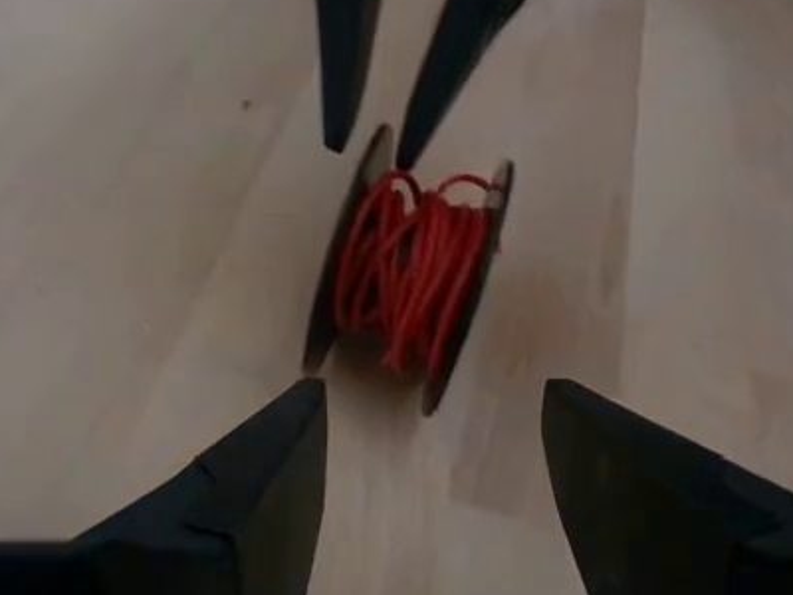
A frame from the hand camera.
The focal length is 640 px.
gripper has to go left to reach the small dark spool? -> yes
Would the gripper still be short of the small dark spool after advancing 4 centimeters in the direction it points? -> yes
